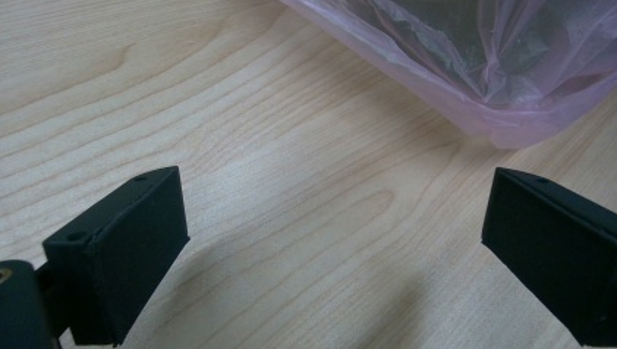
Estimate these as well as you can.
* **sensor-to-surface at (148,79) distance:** 14.5 cm
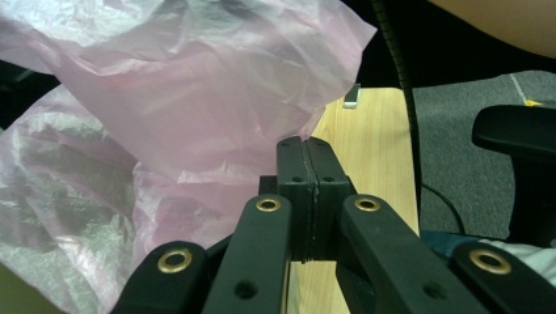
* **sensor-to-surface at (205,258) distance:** 6.0 cm
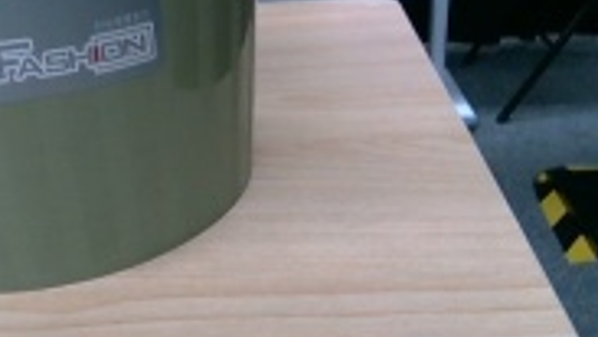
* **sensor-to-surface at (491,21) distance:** 230.1 cm
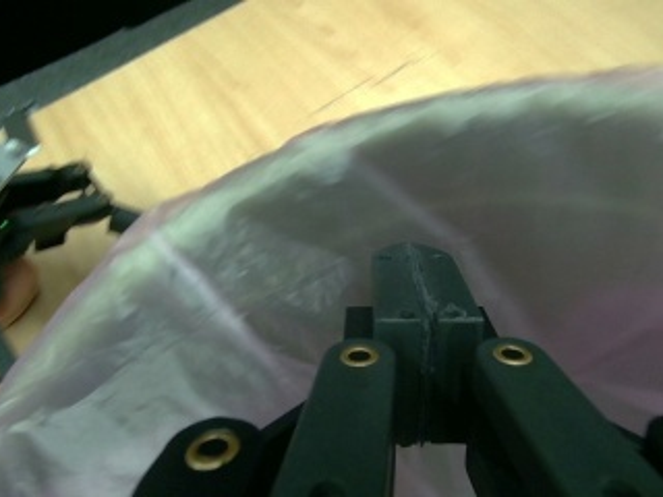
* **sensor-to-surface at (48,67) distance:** 117.9 cm
